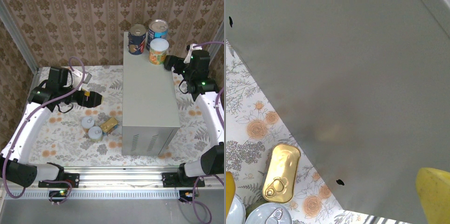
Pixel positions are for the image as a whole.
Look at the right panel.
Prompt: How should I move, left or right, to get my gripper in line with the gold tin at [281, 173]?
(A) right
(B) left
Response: (B) left

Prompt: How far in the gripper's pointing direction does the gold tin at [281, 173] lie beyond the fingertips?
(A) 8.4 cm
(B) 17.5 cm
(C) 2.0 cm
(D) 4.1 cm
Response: (B) 17.5 cm

